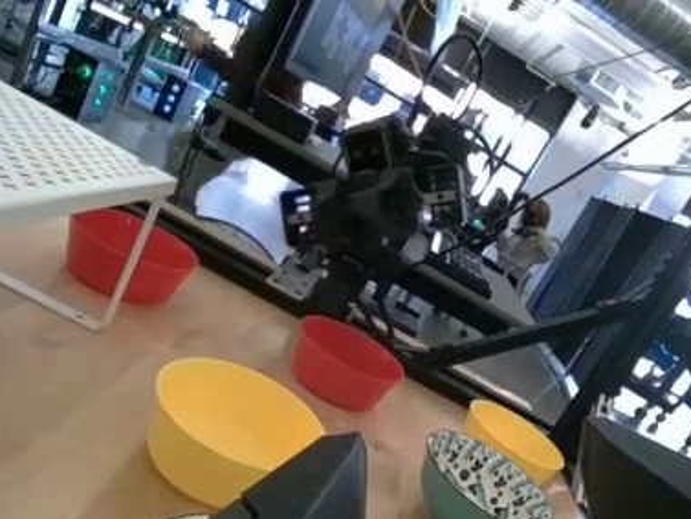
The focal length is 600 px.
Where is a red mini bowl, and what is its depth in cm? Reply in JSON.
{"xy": [338, 382], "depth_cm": 56.1}
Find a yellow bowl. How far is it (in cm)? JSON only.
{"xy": [235, 424], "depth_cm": 42.3}
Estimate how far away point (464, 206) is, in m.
0.544
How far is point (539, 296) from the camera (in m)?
5.077
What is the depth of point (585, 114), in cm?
487.4
